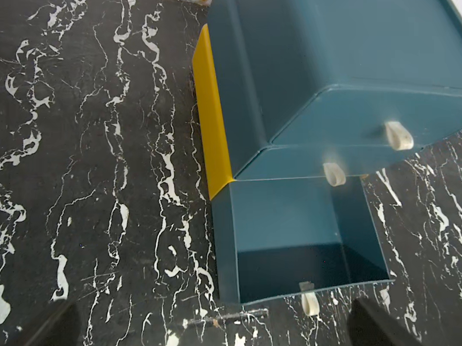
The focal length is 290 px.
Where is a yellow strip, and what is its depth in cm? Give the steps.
Location: (215, 144)
Opposite edges: (200, 33), (221, 189)
Span in pixels = sqrt((221 - 200)^2 + (189 - 33)^2) = 157 px
Physical span ≈ 19.3 cm
Depth = focal length * physical span / span in pixels = 290 * 19.3 / 157 = 35.6 cm
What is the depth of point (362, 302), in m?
0.095
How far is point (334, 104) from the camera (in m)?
0.182
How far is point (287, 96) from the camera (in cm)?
19.7
